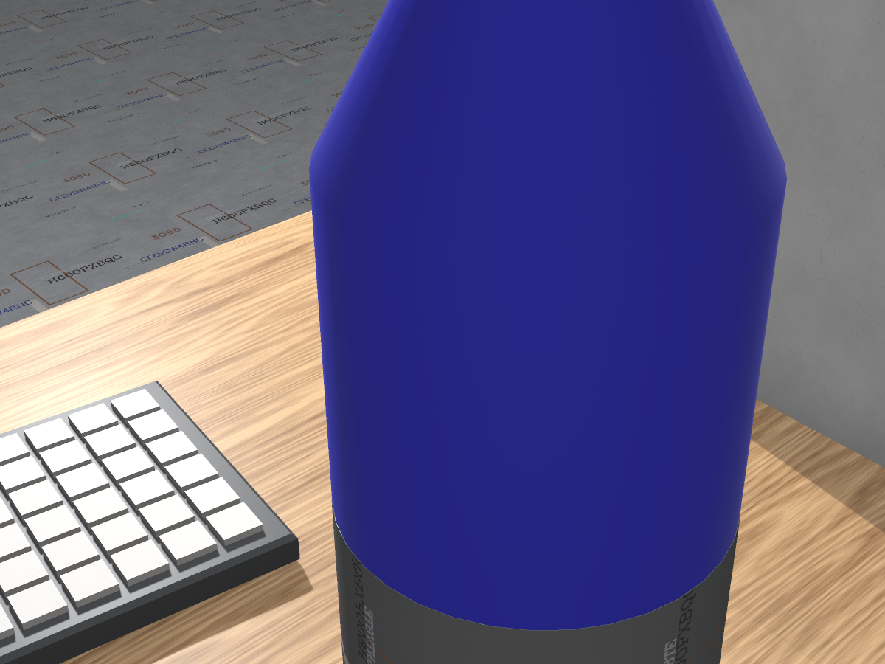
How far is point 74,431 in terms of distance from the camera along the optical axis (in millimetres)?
543

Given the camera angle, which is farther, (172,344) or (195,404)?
(172,344)

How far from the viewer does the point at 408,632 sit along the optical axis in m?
0.258

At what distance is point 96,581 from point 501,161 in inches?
12.20

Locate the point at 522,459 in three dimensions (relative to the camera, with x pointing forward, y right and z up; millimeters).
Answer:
(224, 14, -22)

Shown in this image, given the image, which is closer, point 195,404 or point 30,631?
point 30,631

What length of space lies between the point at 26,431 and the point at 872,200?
353 mm

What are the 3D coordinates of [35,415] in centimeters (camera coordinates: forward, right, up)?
(57.8, -18.2, -3.7)

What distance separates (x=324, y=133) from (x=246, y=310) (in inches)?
16.68

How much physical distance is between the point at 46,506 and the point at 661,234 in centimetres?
35.4

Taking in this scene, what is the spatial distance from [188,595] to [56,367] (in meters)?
0.188

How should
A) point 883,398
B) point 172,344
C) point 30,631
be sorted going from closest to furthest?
1. point 30,631
2. point 883,398
3. point 172,344

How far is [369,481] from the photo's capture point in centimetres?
24.6

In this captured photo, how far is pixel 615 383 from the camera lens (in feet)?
0.712

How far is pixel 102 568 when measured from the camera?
0.466 m

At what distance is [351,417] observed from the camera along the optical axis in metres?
0.244

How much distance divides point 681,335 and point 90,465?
0.355m

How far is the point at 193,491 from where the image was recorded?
1.650ft

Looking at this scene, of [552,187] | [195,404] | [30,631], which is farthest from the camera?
[195,404]

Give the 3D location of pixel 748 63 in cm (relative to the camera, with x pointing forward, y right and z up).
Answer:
(52.2, 12.3, 10.8)

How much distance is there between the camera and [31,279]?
2474 millimetres

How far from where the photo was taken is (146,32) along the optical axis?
3723 mm

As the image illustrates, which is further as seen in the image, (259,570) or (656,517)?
(259,570)
